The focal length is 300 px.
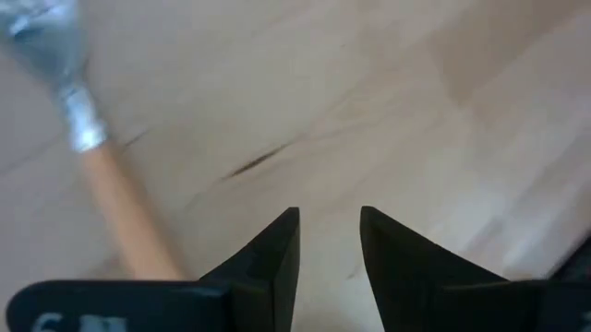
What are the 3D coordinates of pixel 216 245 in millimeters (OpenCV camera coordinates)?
(-43, 41, 158)

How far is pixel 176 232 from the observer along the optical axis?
14.7 centimetres

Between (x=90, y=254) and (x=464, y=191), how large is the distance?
0.261 meters

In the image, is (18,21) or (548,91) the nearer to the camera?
(18,21)

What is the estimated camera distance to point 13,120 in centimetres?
11.4

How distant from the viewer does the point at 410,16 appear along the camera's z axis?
20.2 cm

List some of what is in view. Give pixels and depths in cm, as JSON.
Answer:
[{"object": "orange handle", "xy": [121, 212], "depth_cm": 13.5}]

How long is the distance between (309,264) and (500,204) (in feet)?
0.651

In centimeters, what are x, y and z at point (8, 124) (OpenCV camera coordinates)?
(-11.1, -1.7, 11.4)

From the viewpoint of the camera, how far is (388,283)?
7.6cm

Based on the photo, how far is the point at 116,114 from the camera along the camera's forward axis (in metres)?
0.130

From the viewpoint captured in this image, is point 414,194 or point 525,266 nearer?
point 414,194

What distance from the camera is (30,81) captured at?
0.115 meters

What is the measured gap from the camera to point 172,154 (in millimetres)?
142

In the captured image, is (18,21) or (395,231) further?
(18,21)

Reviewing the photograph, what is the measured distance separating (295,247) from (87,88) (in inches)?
4.33

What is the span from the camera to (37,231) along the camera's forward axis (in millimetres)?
121
